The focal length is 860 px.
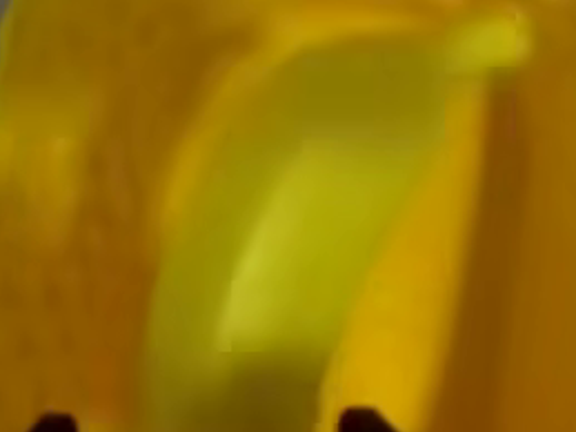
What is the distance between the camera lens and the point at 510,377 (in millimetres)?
280

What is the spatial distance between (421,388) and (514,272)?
5.2cm

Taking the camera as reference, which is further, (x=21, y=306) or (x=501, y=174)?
(x=501, y=174)

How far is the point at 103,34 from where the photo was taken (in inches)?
9.05

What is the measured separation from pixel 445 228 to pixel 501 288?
29 mm

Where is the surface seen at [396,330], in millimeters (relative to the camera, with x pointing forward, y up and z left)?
(298, -40, -38)

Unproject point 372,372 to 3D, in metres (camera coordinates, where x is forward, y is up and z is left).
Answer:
(0.297, -0.054, -0.030)

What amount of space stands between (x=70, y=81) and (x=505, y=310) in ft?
0.533

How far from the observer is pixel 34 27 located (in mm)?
204

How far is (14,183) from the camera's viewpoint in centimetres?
20.9

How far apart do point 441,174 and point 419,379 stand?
0.072 metres

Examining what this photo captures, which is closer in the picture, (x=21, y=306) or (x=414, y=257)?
(x=21, y=306)

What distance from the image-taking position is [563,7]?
0.837 ft

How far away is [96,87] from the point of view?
23.3 cm

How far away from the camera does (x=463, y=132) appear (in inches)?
11.81

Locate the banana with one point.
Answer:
[261,319]

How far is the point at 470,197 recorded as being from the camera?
0.981 ft
